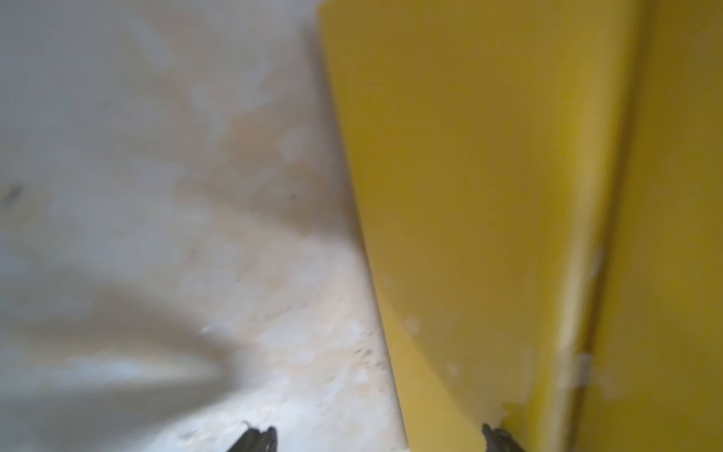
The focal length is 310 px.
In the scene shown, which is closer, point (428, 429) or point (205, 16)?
point (205, 16)

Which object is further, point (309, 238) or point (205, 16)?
point (309, 238)

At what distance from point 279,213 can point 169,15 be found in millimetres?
48

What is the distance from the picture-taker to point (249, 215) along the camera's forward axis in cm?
8.9

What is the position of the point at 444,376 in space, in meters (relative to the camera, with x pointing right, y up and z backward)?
(0.028, -0.048, -0.102)

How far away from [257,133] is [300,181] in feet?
0.057

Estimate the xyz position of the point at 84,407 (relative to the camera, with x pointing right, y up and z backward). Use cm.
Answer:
(-6.7, -4.1, -7.2)

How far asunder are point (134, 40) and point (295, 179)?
4.5 centimetres

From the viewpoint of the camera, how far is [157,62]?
0.233ft

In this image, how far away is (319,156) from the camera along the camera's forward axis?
3.91 inches

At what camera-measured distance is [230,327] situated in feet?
0.298

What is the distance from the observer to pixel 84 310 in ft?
0.227

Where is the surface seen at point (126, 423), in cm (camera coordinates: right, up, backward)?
(-6.2, -4.9, -7.8)

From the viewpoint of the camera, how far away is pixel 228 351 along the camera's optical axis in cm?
9.2

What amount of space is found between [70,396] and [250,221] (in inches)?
2.23

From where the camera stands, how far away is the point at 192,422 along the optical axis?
8.8 cm

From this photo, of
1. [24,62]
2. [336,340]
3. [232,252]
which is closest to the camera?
[24,62]

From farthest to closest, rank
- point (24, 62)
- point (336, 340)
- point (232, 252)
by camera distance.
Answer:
point (336, 340) → point (232, 252) → point (24, 62)

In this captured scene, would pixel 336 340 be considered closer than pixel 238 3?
No

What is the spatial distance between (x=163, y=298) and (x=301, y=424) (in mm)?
71

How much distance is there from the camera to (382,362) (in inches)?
5.42

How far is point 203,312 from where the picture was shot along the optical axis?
8.5 centimetres
